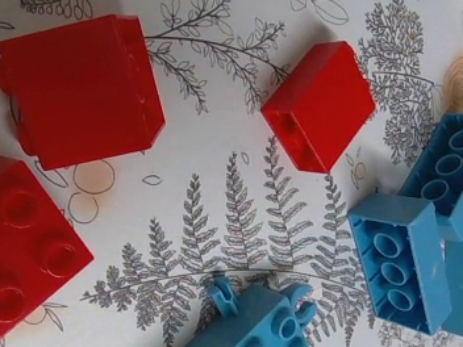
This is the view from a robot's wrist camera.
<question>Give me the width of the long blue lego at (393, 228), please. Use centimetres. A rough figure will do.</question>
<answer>4 centimetres.</answer>
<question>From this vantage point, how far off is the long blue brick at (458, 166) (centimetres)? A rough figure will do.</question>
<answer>25 centimetres.</answer>
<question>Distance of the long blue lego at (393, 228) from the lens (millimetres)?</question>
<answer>223 millimetres.</answer>
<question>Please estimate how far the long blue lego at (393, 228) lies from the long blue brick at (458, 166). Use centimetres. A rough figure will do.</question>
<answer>6 centimetres.</answer>
